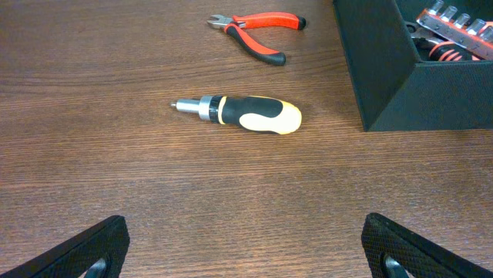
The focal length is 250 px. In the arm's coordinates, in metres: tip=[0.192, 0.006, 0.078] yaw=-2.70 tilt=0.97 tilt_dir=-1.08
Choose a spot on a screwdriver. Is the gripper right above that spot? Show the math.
Screwdriver: at (242, 113)
Spot straight below the gripper: (254, 252)
Error right in the image: about -0.008 m
Error up in the image: about 0.100 m
Image right, in the arm's axes = (cos(yaw), sin(yaw)) = (cos(-2.70), sin(-2.70)) = (-0.904, -0.427)
Image up, in the arm's axes = (-sin(yaw), cos(yaw)) = (0.427, -0.904)
Move = error right * image right + error up * image up = -0.008 * (-0.904, -0.427) + 0.100 * (0.427, -0.904) = (0.050, -0.087) m
Target = tip + move = (0.192, 0.006) + (0.050, -0.087) = (0.242, -0.081) m
Length of the move = sqrt(0.050^2 + (-0.087)^2) = 0.100 m
Lined up (within 0.02 m)? 0.100 >= 0.02, so no
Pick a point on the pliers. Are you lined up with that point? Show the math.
Pliers: at (269, 21)
Spot straight below the gripper: (254, 252)
Error right in the image: about 0.019 m
Error up in the image: about 0.238 m
Image right, in the arm's axes = (cos(yaw), sin(yaw)) = (cos(-2.70), sin(-2.70)) = (-0.904, -0.427)
Image up, in the arm's axes = (-sin(yaw), cos(yaw)) = (0.427, -0.904)
Move = error right * image right + error up * image up = 0.019 * (-0.904, -0.427) + 0.238 * (0.427, -0.904) = (0.084, -0.223) m
Target = tip + move = (0.192, 0.006) + (0.084, -0.223) = (0.276, -0.217) m
Length of the move = sqrt(0.084^2 + (-0.223)^2) = 0.238 m
Lined up (within 0.02 m)? 0.238 >= 0.02, so no
